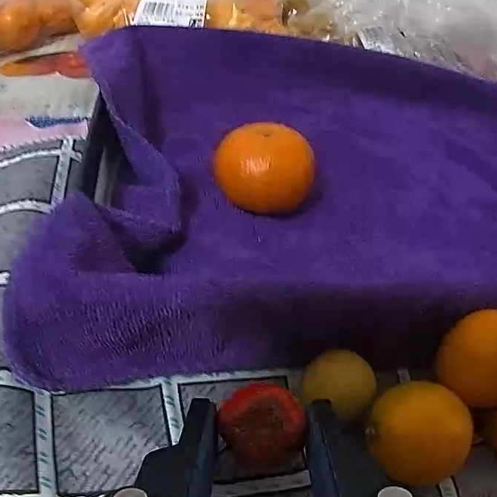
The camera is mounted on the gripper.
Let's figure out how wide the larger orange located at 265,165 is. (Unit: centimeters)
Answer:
4.1cm
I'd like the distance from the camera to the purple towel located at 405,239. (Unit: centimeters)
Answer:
It's roughly 19.8cm from the lens.
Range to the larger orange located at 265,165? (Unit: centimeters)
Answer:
Estimated at 17.1cm.
